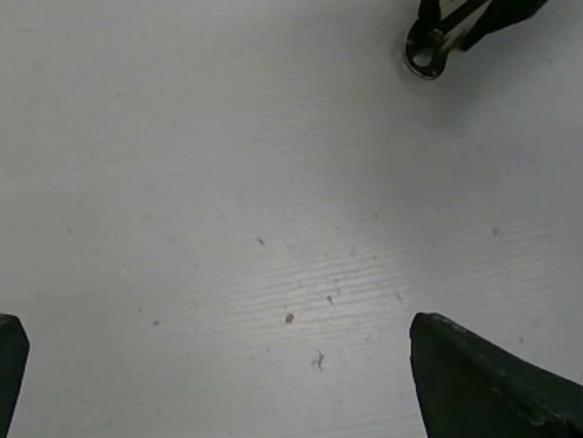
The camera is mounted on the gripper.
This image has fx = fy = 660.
extra depth of point (528,61) over point (204,330): 93 mm
distance camera to point (234,234): 363 mm
d(point (184,184), point (167,251)): 42 mm
point (323,435) depth from viewpoint: 321 mm
true distance point (528,61) to point (112,234): 281 mm
depth reading for point (112,234): 357 mm
